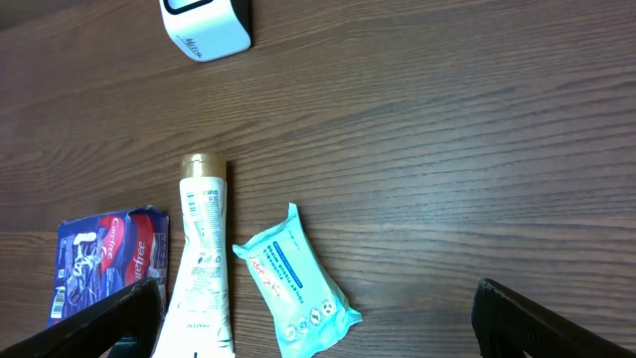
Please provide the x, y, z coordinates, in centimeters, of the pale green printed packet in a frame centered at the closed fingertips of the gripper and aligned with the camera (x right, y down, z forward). [0.0, 8.4, 18.5]
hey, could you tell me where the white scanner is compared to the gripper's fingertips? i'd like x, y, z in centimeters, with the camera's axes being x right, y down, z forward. [-12.0, -20.4, 25.8]
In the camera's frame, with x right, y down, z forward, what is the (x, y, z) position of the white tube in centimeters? [-11.5, 15.3, 30.9]
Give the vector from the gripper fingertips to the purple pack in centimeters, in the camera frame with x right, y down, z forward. [-20.8, 3.2, 23.3]
